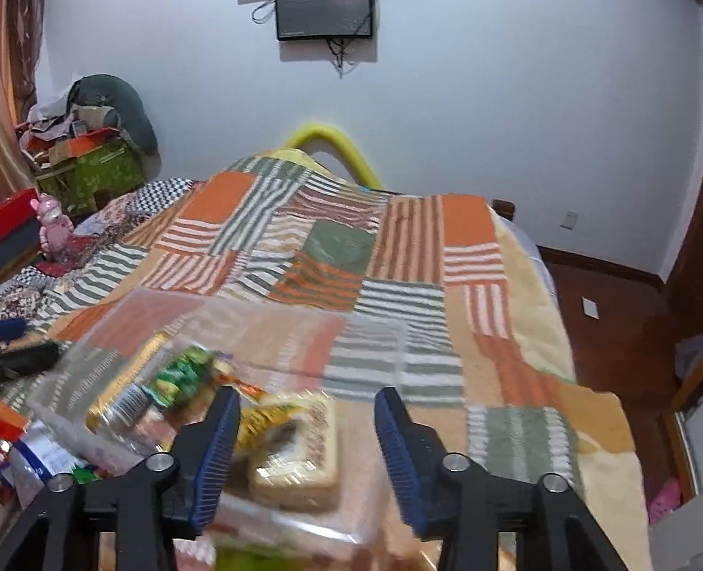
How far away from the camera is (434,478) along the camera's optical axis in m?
0.07

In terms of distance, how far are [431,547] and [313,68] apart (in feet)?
5.18

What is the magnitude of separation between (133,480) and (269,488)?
0.450ft

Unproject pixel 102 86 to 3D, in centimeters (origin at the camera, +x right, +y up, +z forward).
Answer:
(-118.6, 105.0, 118.3)

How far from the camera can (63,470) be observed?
162 millimetres

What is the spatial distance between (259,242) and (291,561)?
0.49 metres

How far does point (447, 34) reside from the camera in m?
1.12

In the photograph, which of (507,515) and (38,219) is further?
(38,219)

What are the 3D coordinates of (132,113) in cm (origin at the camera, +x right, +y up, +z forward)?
(-103.6, 88.9, 130.5)

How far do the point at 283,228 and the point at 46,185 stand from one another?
1539mm

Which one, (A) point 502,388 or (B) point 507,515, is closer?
(B) point 507,515

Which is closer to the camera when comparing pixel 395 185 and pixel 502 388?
pixel 502 388

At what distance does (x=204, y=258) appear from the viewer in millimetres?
570

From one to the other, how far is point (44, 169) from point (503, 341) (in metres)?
1.91

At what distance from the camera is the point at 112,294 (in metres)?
0.48

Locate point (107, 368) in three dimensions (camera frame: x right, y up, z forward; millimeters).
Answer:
(-210, -70, 240)

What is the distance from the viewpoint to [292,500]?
0.581 ft

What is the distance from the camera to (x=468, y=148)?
4.649 feet

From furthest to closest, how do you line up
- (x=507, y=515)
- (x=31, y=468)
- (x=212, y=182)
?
(x=212, y=182)
(x=31, y=468)
(x=507, y=515)

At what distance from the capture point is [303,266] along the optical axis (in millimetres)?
515

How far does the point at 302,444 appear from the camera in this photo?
19.6 centimetres

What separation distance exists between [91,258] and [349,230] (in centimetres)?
71.0

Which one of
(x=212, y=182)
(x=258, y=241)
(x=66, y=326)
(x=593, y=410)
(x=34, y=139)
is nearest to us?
(x=593, y=410)
